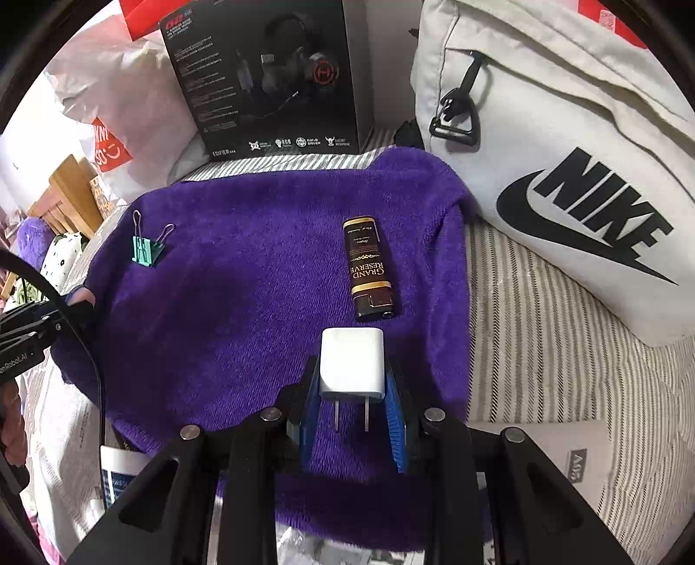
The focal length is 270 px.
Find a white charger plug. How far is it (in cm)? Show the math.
Location: (351, 367)
Edges: (320, 379), (384, 379)
Span in the image = 384 - 320 = 64 px
True span ~ 2.6 cm
Depth = focal length * true span / span in the image = 270 * 2.6 / 64 = 11.0 cm
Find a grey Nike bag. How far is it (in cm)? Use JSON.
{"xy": [556, 187], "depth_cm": 11.5}
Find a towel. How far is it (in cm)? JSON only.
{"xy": [199, 338], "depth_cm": 15.7}
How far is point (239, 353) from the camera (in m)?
0.149
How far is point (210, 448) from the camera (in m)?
0.066
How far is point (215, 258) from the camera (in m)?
0.194
